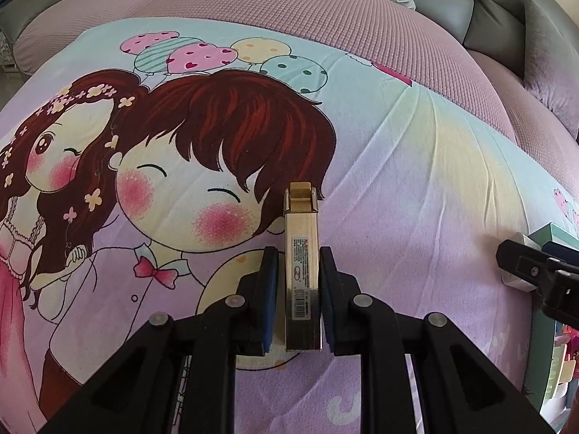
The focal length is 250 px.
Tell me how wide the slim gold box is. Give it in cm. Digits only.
1.5
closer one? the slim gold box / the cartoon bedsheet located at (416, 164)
slim gold box
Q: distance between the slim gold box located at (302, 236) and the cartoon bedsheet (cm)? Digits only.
11.1
